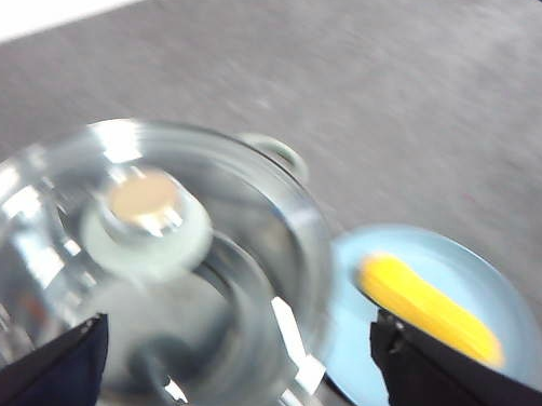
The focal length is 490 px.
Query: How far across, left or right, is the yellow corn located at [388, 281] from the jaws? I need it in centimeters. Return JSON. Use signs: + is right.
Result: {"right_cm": 12.9}
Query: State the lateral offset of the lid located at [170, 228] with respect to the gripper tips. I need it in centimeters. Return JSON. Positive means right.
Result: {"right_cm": -3.8}
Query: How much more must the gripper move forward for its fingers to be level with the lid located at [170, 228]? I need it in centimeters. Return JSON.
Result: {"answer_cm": 13.1}
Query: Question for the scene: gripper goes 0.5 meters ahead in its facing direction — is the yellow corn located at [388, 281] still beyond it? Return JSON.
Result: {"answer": false}
